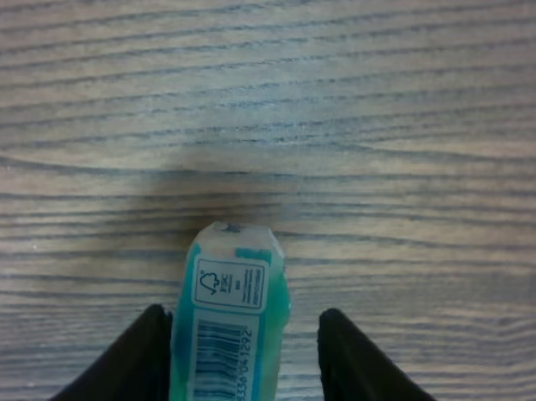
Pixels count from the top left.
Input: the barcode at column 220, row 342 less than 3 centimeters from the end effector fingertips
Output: yes
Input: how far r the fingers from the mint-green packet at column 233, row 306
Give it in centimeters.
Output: 1.4
